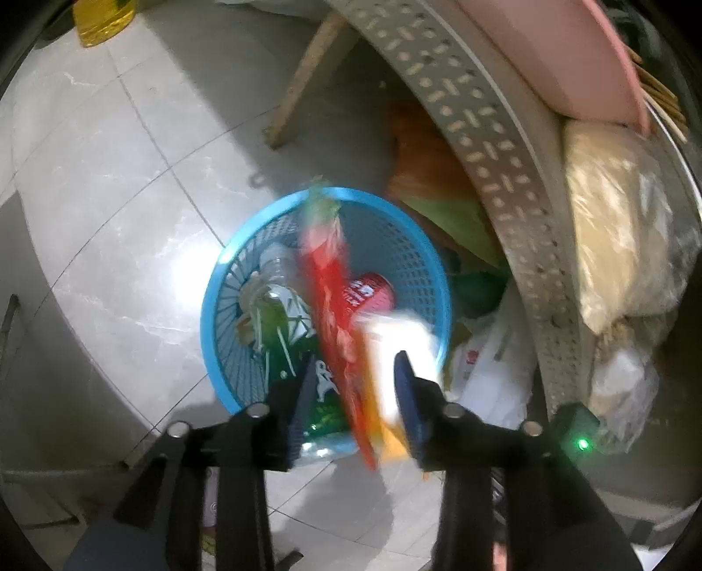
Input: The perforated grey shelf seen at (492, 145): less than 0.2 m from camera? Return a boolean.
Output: true
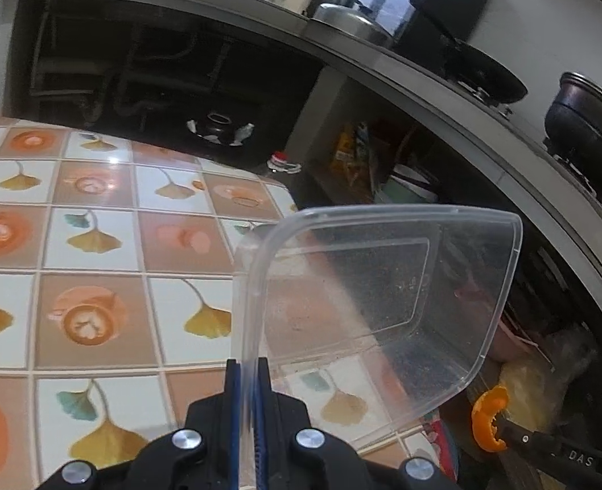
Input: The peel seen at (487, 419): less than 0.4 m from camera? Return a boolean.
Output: true
